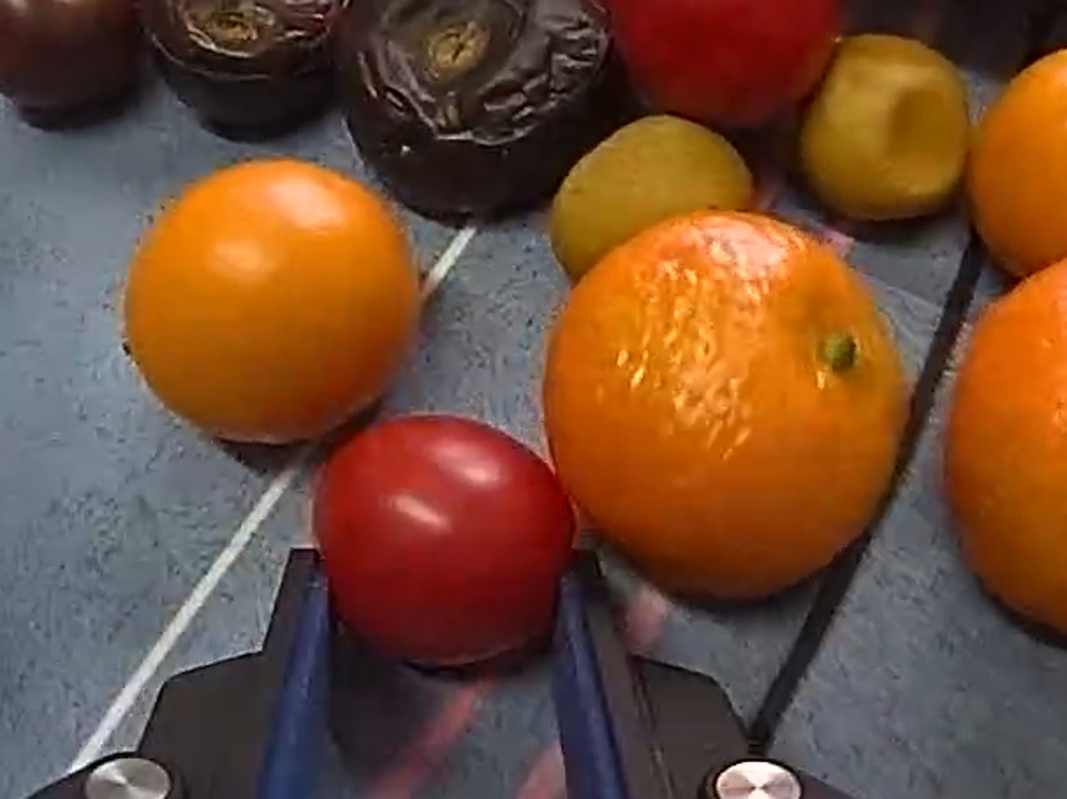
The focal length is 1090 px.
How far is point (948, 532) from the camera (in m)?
0.125
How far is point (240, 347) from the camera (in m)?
0.132
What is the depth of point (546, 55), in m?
0.156
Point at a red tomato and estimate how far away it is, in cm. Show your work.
Position in the image: (444, 539)
Edge pixels: (316, 542), (573, 542)
Size in the image = 573 - 316 = 257 px
True size ≈ 2.9 cm
Depth = focal length × true size / size in the image = 1090 × 2.9 / 257 = 12.3 cm
